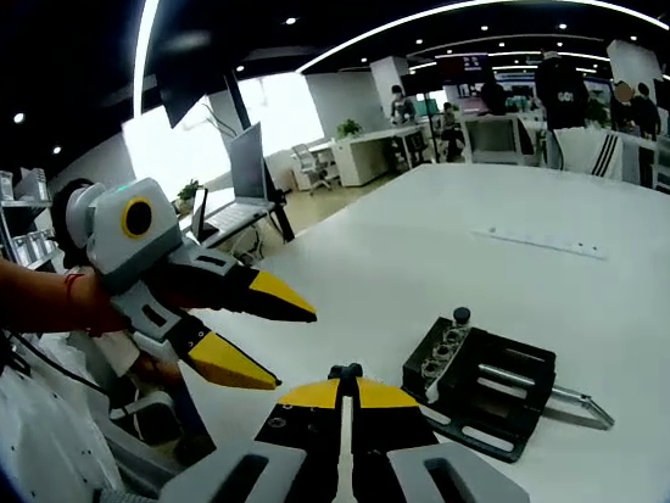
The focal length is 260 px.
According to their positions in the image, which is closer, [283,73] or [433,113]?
[433,113]

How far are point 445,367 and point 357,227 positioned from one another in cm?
49.9

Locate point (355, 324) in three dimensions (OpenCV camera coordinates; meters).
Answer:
(0.029, 0.107, 0.367)

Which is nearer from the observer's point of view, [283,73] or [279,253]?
[279,253]

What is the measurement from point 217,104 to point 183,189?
85.45 inches

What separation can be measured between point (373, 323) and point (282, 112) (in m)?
5.131

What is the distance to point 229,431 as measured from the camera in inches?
9.68

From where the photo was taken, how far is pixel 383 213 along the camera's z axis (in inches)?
27.92

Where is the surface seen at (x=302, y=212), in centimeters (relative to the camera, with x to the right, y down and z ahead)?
(-44.9, -54.3, 356.3)

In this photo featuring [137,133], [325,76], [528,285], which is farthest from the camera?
[325,76]

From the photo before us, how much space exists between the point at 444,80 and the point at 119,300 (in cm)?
304.4

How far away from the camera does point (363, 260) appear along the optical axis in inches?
20.48

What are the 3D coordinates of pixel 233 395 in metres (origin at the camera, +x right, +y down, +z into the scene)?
(-0.143, 0.199, 0.301)

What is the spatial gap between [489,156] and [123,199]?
2258mm

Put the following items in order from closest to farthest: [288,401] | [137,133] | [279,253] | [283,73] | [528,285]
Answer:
[288,401] → [528,285] → [279,253] → [137,133] → [283,73]

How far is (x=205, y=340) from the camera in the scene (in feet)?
0.416

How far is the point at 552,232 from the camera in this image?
0.393 meters

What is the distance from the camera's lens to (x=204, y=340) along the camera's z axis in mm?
127

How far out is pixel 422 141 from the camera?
4049 mm

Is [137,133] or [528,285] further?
[137,133]

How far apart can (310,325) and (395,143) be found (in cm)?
441.3

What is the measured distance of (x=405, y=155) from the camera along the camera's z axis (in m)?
4.005

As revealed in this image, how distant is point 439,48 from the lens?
4113 mm
